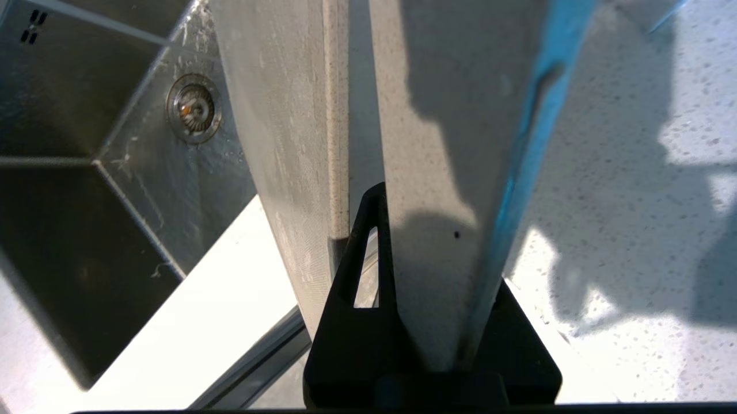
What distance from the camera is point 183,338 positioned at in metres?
0.379

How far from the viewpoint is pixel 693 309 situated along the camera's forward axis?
0.769 feet

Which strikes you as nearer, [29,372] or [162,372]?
[162,372]

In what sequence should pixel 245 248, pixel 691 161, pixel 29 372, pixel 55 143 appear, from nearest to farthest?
pixel 691 161, pixel 245 248, pixel 29 372, pixel 55 143

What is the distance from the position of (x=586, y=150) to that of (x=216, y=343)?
36.1cm

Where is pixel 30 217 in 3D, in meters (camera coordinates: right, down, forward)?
(-0.513, 0.012, 0.558)

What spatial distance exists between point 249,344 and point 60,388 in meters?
0.319

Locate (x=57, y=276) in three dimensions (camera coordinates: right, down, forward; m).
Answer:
(-0.450, 0.097, 0.530)

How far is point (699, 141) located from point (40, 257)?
2.463 ft

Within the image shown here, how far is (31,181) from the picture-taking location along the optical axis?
594 millimetres

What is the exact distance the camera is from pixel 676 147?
8.99 inches

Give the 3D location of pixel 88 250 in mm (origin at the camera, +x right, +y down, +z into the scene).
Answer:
(-448, 66, 586)

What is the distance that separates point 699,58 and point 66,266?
74.7cm

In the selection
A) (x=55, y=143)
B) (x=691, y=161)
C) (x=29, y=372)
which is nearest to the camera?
(x=691, y=161)

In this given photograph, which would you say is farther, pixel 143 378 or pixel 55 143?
pixel 55 143

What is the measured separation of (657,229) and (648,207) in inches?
0.59

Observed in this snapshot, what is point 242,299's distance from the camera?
0.347 metres

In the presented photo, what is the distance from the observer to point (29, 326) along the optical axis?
47.6cm

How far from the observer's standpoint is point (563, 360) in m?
0.266

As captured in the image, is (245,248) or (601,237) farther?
(245,248)

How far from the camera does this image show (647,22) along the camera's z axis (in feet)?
0.743

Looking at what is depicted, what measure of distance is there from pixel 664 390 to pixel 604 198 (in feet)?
0.438

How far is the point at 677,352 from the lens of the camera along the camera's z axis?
0.240 metres
